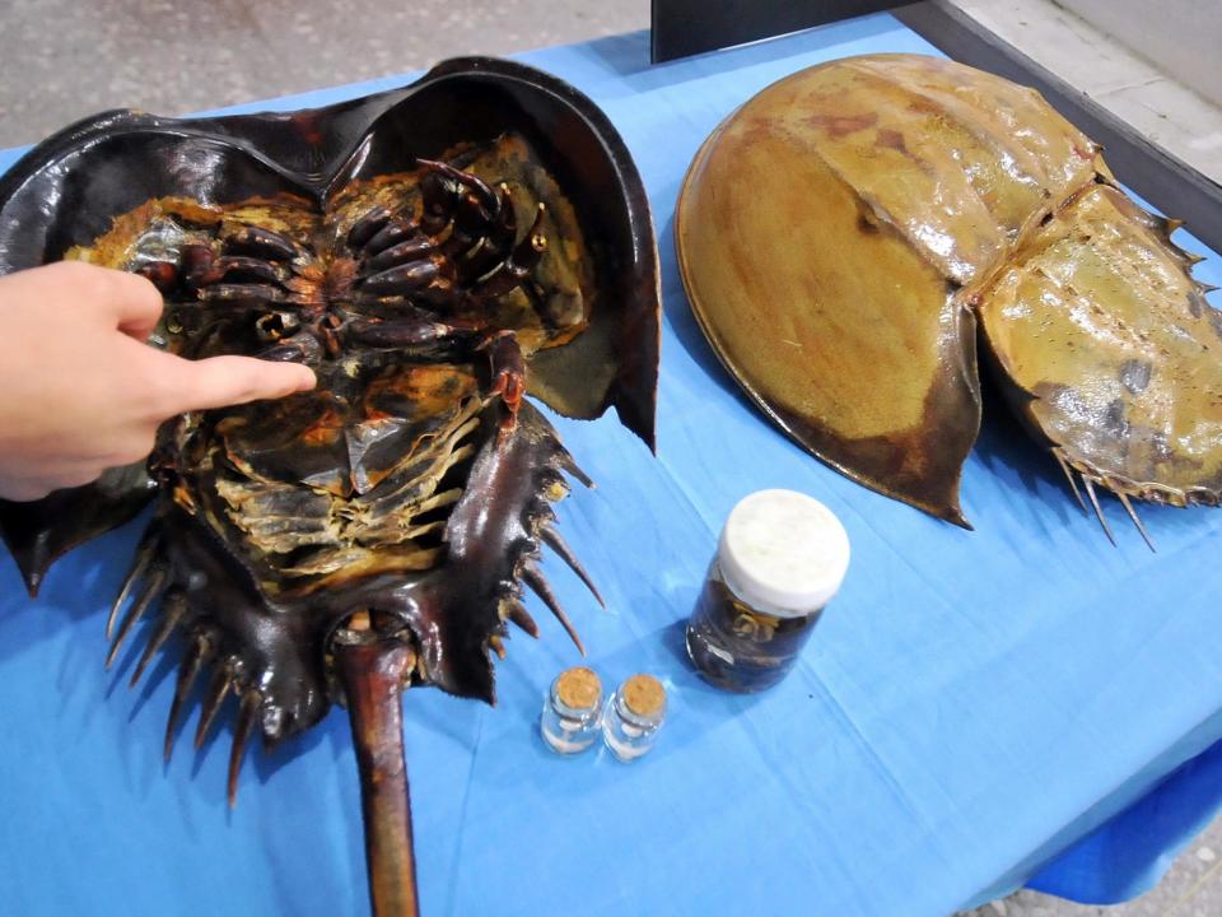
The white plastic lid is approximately 5 cm in width.
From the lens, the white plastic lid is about 51 cm away.
